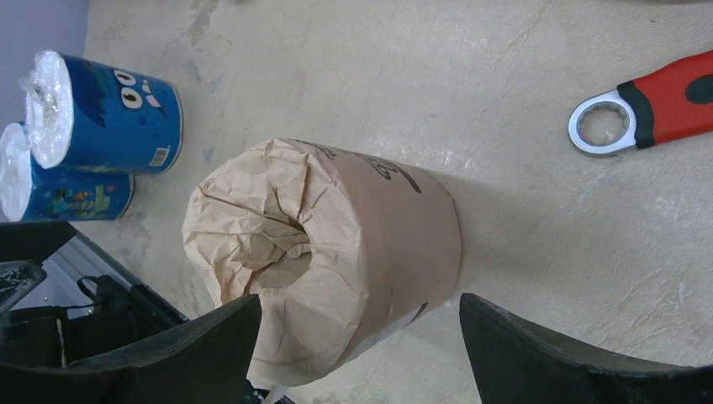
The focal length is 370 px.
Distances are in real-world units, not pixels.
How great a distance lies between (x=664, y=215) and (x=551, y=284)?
0.211 feet

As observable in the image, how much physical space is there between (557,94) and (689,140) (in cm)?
6.5

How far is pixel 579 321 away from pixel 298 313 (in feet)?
0.511

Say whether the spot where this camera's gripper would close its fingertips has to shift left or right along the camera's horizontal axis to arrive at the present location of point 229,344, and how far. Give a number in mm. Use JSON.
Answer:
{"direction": "left", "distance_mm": 38}

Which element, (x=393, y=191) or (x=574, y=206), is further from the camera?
(x=574, y=206)

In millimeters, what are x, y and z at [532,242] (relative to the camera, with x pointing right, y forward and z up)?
(98, 210, -21)

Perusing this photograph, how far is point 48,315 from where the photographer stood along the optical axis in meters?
0.360

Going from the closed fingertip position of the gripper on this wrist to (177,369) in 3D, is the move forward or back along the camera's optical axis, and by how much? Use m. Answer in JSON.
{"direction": "back", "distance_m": 0.067}

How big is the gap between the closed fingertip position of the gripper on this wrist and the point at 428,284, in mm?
51

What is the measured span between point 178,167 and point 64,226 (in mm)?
152

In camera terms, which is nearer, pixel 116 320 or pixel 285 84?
pixel 285 84

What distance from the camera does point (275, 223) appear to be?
0.560 ft

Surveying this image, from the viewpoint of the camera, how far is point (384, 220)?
0.146m

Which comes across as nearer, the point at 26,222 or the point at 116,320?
the point at 26,222

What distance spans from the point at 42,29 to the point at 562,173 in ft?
2.228

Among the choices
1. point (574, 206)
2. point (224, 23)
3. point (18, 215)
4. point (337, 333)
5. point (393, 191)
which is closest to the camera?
point (337, 333)

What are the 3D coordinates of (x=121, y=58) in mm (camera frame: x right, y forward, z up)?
(-317, 473, 194)

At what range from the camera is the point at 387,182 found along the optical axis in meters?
0.164

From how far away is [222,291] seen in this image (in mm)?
160

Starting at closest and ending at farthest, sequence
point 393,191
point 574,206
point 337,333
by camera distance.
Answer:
point 337,333, point 393,191, point 574,206

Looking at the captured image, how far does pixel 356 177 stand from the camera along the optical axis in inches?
5.62

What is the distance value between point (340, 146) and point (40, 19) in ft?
1.737

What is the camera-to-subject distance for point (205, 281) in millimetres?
173

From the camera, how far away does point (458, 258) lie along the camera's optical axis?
22.3cm

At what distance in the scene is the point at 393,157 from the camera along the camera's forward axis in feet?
0.849

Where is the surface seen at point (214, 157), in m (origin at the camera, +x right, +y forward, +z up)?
(-0.150, 0.369, 0.050)

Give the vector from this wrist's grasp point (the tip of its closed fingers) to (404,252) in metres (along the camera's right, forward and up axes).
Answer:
(0.020, 0.009, 0.017)
